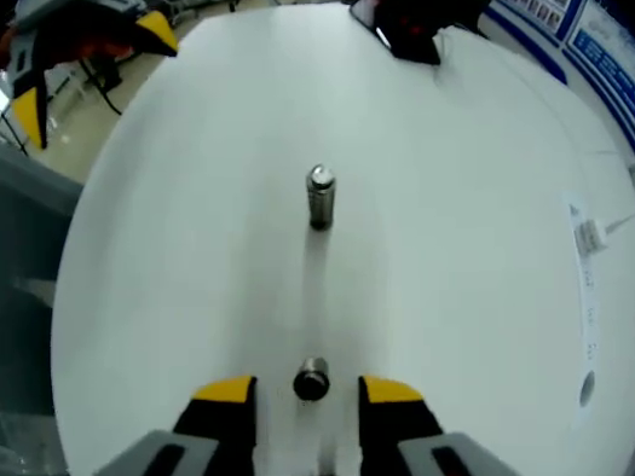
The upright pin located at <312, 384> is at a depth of 0.088 m.
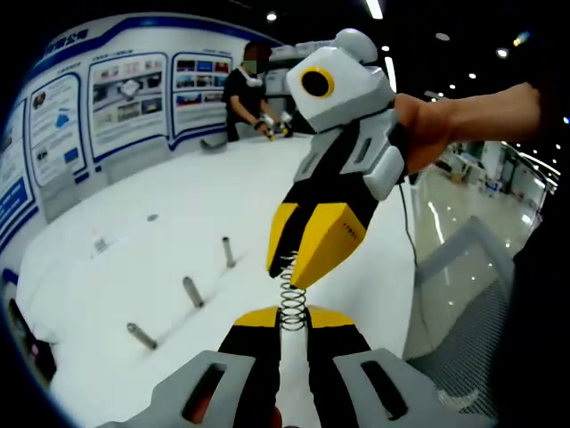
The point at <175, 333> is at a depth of 0.186 m.
